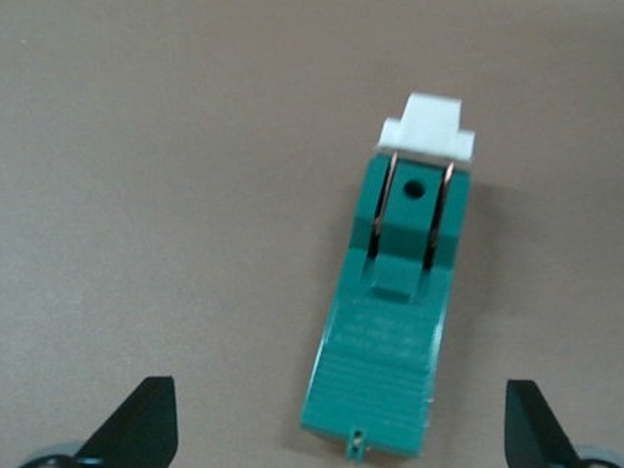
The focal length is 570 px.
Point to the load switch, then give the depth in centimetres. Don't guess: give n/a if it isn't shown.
column 400, row 299, 21.2 cm
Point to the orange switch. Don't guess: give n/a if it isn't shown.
n/a
